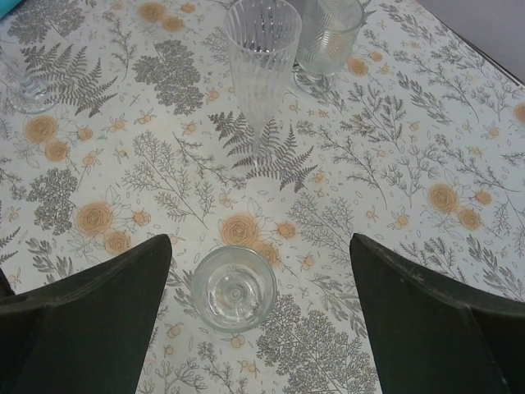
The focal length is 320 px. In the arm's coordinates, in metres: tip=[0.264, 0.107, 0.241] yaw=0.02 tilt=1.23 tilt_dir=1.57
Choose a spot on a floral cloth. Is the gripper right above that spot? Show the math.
Floral cloth: at (405, 156)
Going straight down, the gripper lands at: (248, 288)
Error right in the image ≈ 0.206 m
Error up in the image ≈ 0.174 m
Image right, in the arm's axes = (cos(yaw), sin(yaw)) = (cos(0.02), sin(0.02)) = (1.000, 0.020)
Image up, in the arm's axes = (-sin(yaw), cos(yaw)) = (-0.020, 1.000)
Move = error right · image right + error up · image up = 0.206 · (1.000, 0.020) + 0.174 · (-0.020, 1.000) = (0.203, 0.178) m
New position = tip + move = (0.264, 0.107) + (0.203, 0.178) = (0.467, 0.285) m
Length of the move = √(0.203² + 0.178²) = 0.270 m
Lined up (within 0.02 m)? 0.270 ≥ 0.02, so no
